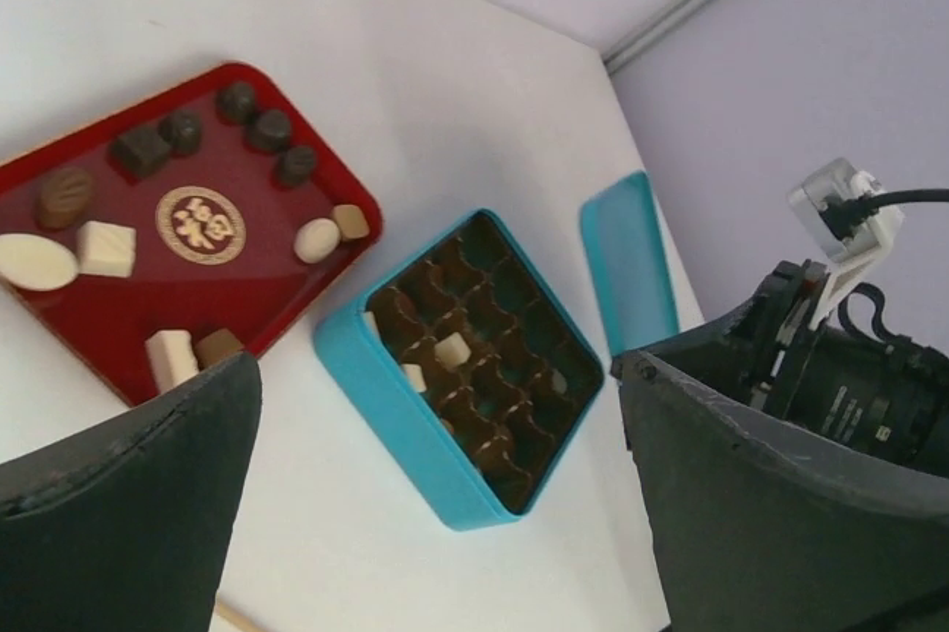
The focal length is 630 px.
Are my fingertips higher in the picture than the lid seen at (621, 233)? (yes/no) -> No.
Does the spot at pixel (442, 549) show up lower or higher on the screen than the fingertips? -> Lower.
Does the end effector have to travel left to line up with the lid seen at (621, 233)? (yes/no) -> No.
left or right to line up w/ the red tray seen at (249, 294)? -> Left.
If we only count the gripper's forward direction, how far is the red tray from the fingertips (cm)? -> Roughly 17.6 cm.
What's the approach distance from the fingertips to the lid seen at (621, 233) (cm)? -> Roughly 23.1 cm.
